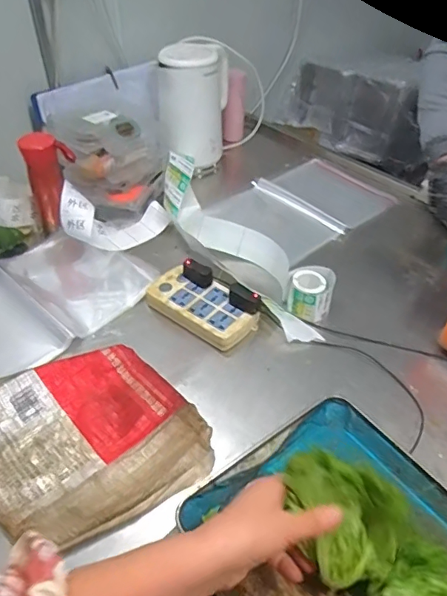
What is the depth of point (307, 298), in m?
0.775
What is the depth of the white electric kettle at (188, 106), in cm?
109.8
